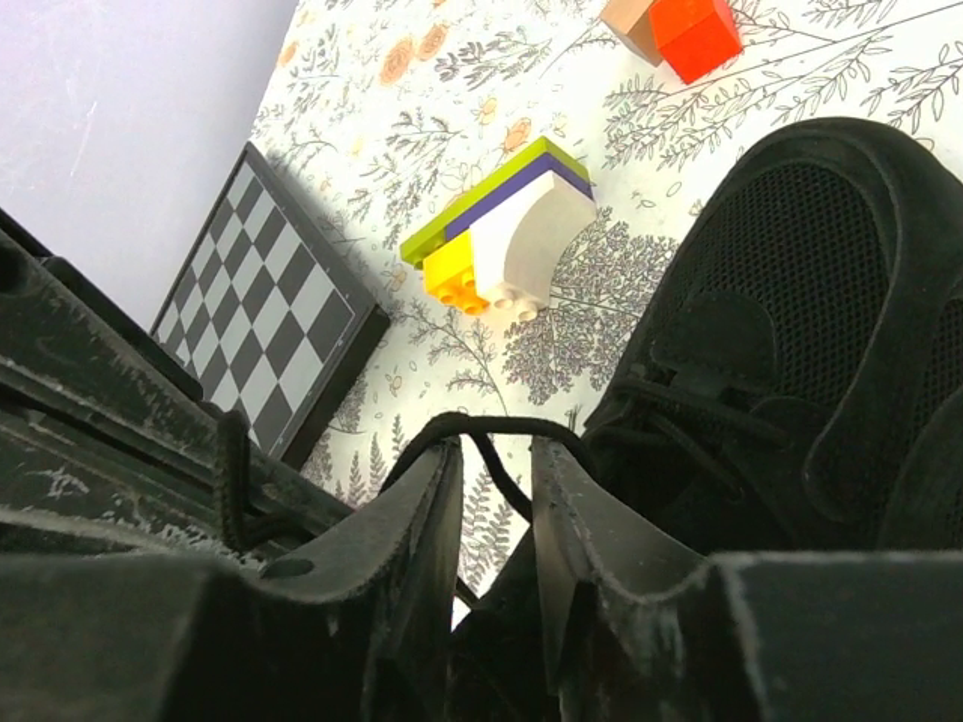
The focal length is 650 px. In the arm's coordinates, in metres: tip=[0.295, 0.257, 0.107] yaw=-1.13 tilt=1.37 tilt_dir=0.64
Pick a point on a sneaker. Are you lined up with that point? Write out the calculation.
Sneaker: at (826, 417)
Going straight down, the gripper lands at: (705, 511)
Gap right in the picture ≈ 0.061 m
Gap up in the picture ≈ 0.002 m
Picture right, in the arm's axes = (cos(yaw), sin(yaw)) = (cos(-1.13), sin(-1.13)) = (0.427, -0.904)
Picture up, in the arm's axes = (-sin(yaw), cos(yaw)) = (0.904, 0.427)
Move = gap right × picture right + gap up × picture up = 0.061 × (0.427, -0.904) + 0.002 × (0.904, 0.427) = (0.028, -0.054) m
Target = tip + move = (0.295, 0.257) + (0.028, -0.054) = (0.323, 0.203) m
Length of the move = √(0.028² + (-0.054)²) = 0.061 m
Lined up (within 0.02 m)? 0.061 ≥ 0.02, so no
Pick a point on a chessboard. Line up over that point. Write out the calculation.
Chessboard: at (273, 322)
Going straight down, the gripper lands at: (705, 511)
Gap right in the picture ≈ -0.274 m
Gap up in the picture ≈ 0.158 m
Picture right, in the arm's axes = (cos(yaw), sin(yaw)) = (cos(-1.13), sin(-1.13)) = (0.427, -0.904)
Picture up, in the arm's axes = (-sin(yaw), cos(yaw)) = (0.904, 0.427)
Move = gap right × picture right + gap up × picture up = -0.274 × (0.427, -0.904) + 0.158 × (0.904, 0.427) = (0.026, 0.315) m
Target = tip + move = (0.295, 0.257) + (0.026, 0.315) = (0.321, 0.572) m
Length of the move = √(0.026² + 0.315²) = 0.316 m
Lined up before the move (within 0.02 m)? 0.316 ≥ 0.02, so no
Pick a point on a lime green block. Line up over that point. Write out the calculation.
Lime green block: at (423, 241)
Going straight down, the gripper lands at: (705, 511)
Gap right in the picture ≈ -0.111 m
Gap up in the picture ≈ 0.142 m
Picture right, in the arm's axes = (cos(yaw), sin(yaw)) = (cos(-1.13), sin(-1.13)) = (0.427, -0.904)
Picture up, in the arm's axes = (-sin(yaw), cos(yaw)) = (0.904, 0.427)
Move = gap right × picture right + gap up × picture up = -0.111 × (0.427, -0.904) + 0.142 × (0.904, 0.427) = (0.081, 0.161) m
Target = tip + move = (0.295, 0.257) + (0.081, 0.161) = (0.376, 0.418) m
Length of the move = √(0.081² + 0.161²) = 0.180 m
Lined up before the move (within 0.02 m)? 0.180 ≥ 0.02, so no
